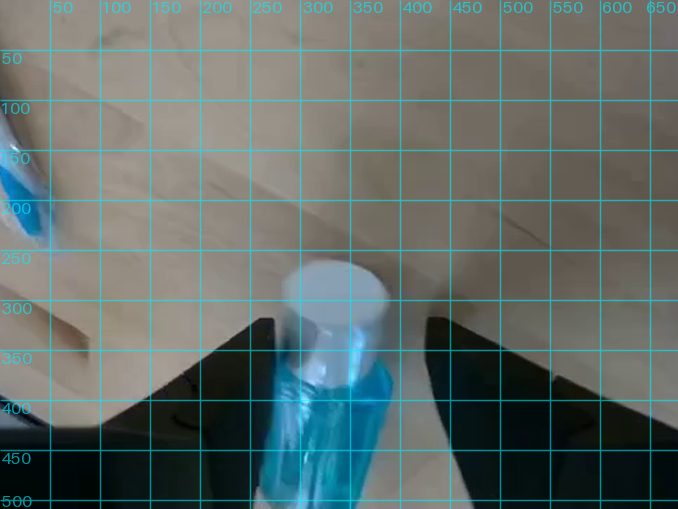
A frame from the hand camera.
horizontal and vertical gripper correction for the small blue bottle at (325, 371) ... 0.6 centimeters left; 0.3 centimeters down
